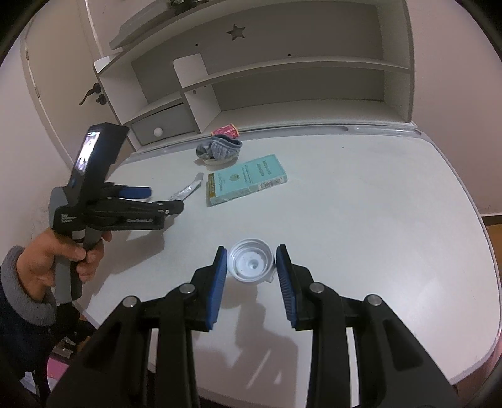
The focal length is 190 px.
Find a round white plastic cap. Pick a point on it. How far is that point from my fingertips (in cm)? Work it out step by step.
Where the fingertips would meet: pixel (253, 258), depth ≈ 12.9 cm
Round white plastic cap: pixel (250, 260), depth ≈ 12.2 cm
Ahead = object depth − fingertip depth = 12.2 − 12.9 = -0.7 cm
Right of the fingertips ≈ -0.2 cm
Down from the fingertips ≈ -0.1 cm
Total distance = √(ahead² + right² + down²) = √((-0.7)² + (-0.2)² + (-0.1)²) = 0.7 cm
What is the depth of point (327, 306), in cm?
6.6
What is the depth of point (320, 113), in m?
0.37
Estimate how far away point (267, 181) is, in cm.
24.4
